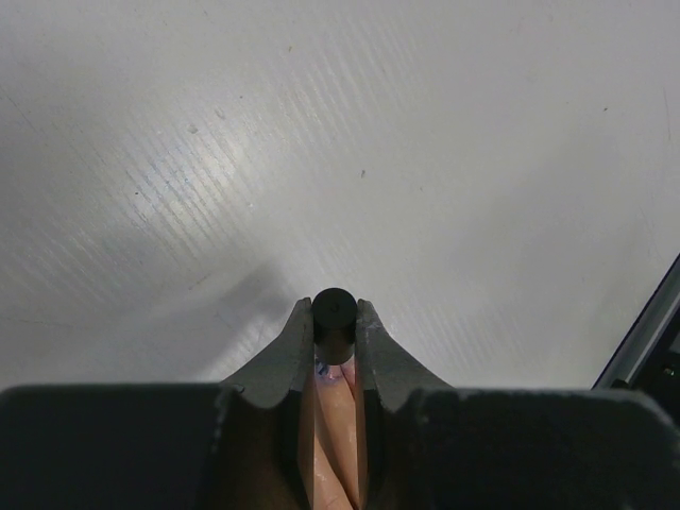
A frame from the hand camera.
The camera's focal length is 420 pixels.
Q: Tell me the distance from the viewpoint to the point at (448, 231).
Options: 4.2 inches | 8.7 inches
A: 8.7 inches
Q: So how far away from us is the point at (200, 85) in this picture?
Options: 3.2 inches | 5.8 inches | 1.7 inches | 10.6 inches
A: 5.8 inches
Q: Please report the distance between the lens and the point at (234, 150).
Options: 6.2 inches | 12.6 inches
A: 6.2 inches
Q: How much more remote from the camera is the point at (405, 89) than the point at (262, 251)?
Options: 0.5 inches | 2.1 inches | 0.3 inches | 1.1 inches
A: 1.1 inches
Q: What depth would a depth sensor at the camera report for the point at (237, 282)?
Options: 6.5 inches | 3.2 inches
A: 6.5 inches
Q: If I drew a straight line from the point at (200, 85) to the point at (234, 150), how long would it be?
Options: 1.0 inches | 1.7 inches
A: 1.0 inches
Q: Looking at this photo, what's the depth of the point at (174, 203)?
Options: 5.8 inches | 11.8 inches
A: 5.8 inches
